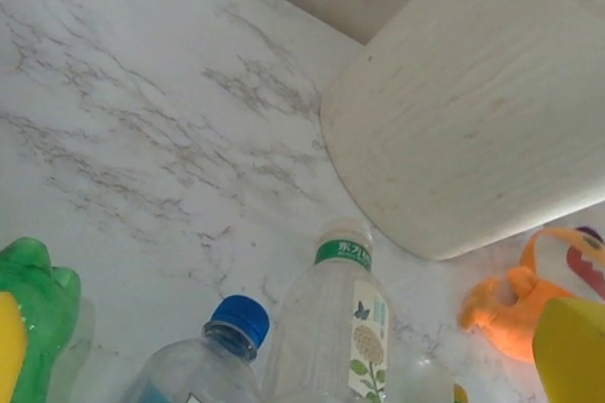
### The Fiji bottle at (184, 401) stays put; if you carried the green bottle at (51, 312) there, would you move it right or left across the image?
Right

### When the Fiji bottle at (184, 401) is moved to the green bottle at (51, 312), is the motion up or down in the image?
Up

